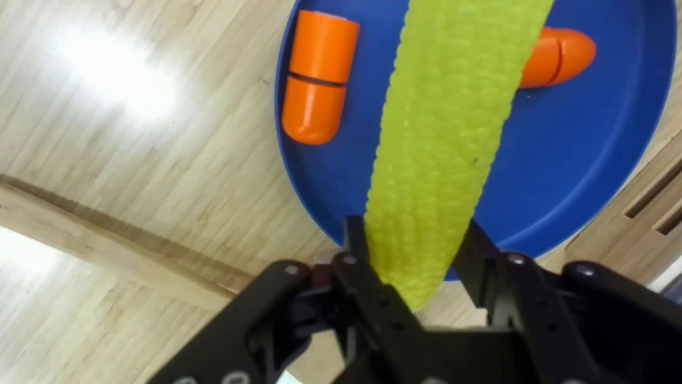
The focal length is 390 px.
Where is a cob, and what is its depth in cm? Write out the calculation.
Location: (453, 117)
Endpoints: (381, 117), (493, 159)
Size in pixels = √((493 − 381)² + (159 − 117)²) = 120 px
True size ≈ 4.1 cm
Depth = focal length × true size / size in pixels = 390 × 4.1 / 120 = 13.3 cm
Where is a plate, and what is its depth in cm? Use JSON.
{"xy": [575, 154], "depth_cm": 28.7}
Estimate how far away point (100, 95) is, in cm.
21.8
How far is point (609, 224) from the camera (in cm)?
30.3
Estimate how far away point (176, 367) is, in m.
0.081
